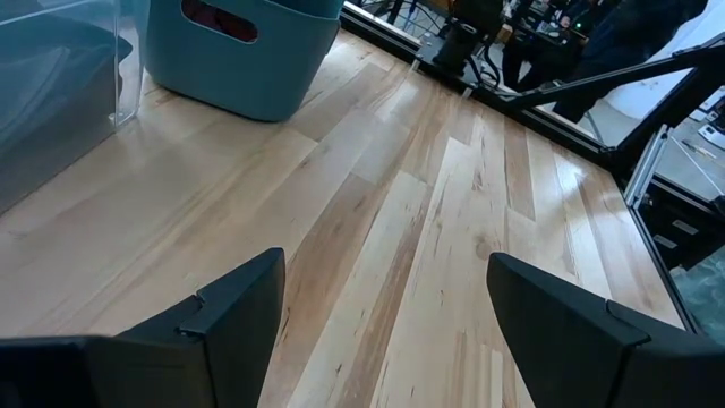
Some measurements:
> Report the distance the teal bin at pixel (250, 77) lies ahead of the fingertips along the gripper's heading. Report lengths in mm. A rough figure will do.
261 millimetres
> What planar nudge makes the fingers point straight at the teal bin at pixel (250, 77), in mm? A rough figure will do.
117 millimetres left / 53 millimetres up
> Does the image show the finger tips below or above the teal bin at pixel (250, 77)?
below
